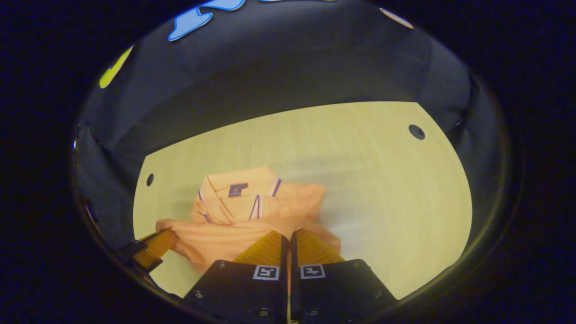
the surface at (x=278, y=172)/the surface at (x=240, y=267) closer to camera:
the surface at (x=240, y=267)
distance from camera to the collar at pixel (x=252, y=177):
11.6 inches
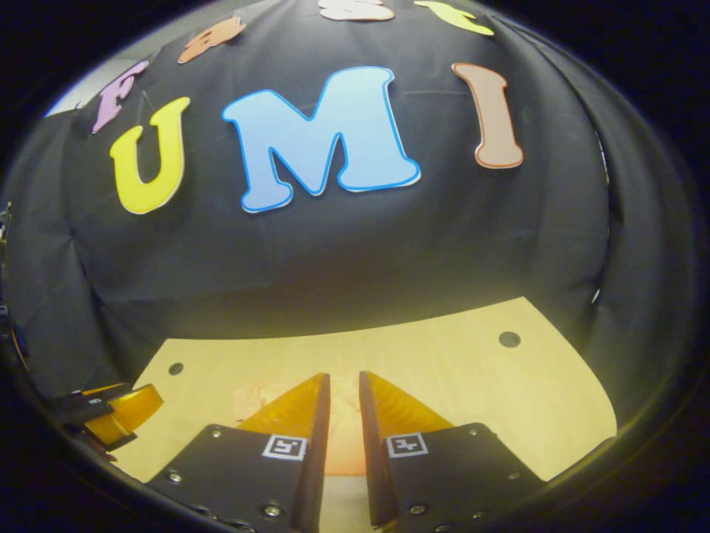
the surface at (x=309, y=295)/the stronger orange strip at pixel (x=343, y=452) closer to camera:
the stronger orange strip at pixel (x=343, y=452)
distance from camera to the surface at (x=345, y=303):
22.7 inches
